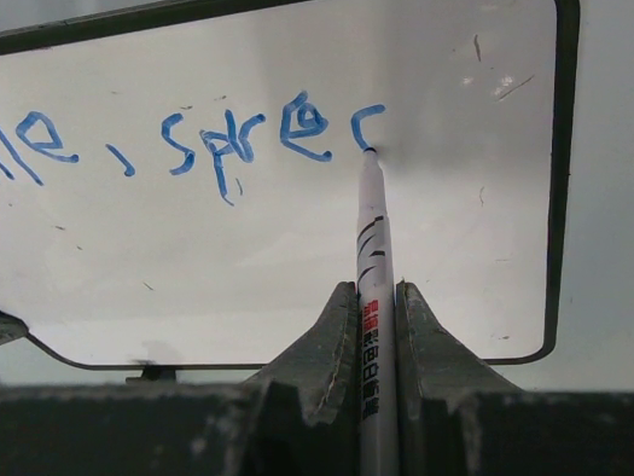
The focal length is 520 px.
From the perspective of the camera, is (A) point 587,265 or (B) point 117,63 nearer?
(B) point 117,63

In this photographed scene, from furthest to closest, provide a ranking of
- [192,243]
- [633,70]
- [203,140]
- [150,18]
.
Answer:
1. [633,70]
2. [192,243]
3. [203,140]
4. [150,18]

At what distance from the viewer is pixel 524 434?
3.1cm

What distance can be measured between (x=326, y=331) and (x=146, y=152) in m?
0.12

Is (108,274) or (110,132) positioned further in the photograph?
(108,274)

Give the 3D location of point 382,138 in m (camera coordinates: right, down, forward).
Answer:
(0.021, -0.032, 0.165)

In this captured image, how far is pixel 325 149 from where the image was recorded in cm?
17.3

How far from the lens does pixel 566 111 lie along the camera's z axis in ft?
0.47

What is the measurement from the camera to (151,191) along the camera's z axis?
207 mm

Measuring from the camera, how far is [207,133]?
0.586 ft

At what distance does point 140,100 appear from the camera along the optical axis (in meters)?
0.17

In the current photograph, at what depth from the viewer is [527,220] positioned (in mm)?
178

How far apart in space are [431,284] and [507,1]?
0.402 ft

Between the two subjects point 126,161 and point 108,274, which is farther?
point 108,274

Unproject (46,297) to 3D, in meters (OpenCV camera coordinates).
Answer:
(-0.139, 0.031, 0.288)

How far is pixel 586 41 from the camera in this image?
26.6cm

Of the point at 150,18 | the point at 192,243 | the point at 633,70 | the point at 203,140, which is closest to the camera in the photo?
the point at 150,18

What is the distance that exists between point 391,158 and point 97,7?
29.5cm

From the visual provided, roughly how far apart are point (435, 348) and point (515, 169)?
9.4cm

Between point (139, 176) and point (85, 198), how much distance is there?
0.03 m

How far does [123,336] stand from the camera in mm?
309

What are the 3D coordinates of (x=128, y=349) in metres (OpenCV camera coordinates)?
(-0.109, 0.066, 0.321)

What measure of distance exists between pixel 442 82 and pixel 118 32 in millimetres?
94
